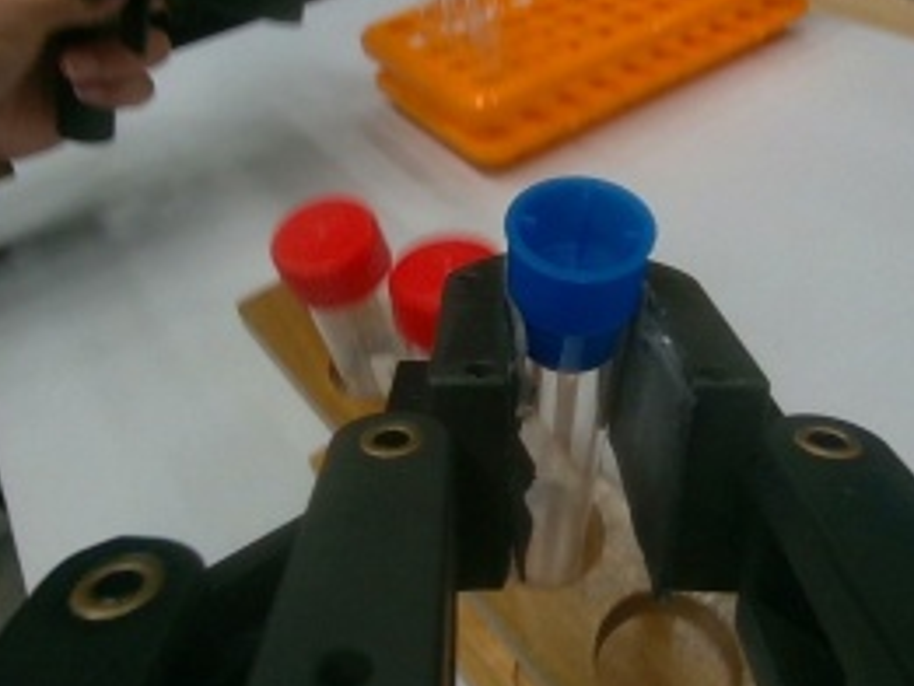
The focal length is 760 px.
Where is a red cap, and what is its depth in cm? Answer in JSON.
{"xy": [334, 257], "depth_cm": 13.7}
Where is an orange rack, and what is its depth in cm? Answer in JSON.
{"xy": [646, 5], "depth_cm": 40.6}
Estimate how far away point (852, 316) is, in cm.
28.5
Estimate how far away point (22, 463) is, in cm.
28.5
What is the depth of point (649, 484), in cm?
8.5
